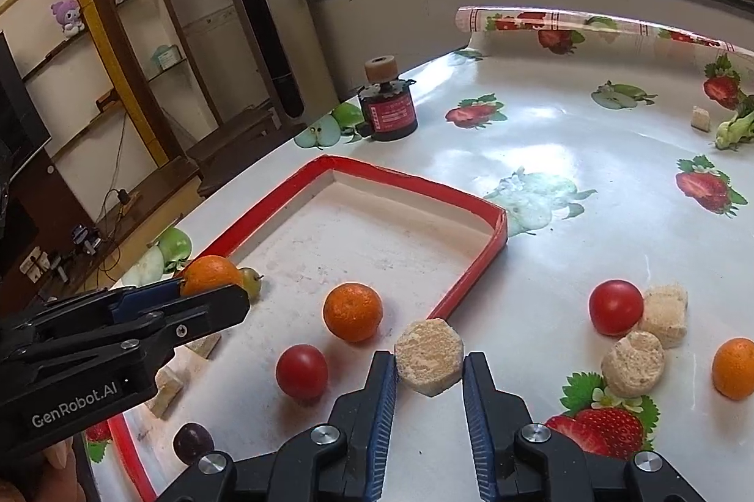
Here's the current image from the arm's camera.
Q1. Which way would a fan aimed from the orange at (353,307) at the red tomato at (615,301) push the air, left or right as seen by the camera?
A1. right

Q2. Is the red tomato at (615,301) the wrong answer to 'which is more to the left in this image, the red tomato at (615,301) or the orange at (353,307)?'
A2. yes

